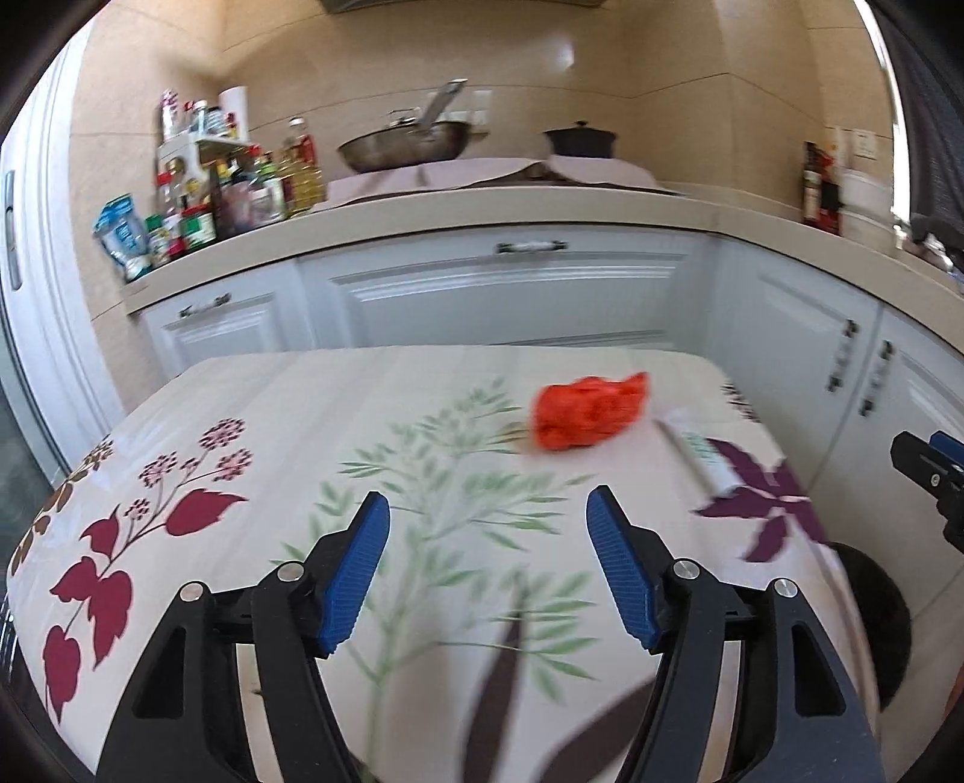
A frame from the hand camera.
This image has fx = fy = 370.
Q1. Would a 0.03 m slot accommodate the crumpled red bag near 587,410 widthwise? Yes or no?
A1. no

Q2. Is the flowered tablecloth near 270,410 nearer to the camera than the white tube near 701,455, or the other way round?
A2. the white tube

Q3. Along the viewing direction, how far away is the crumpled red bag near 587,410?
A3. ~0.239 m

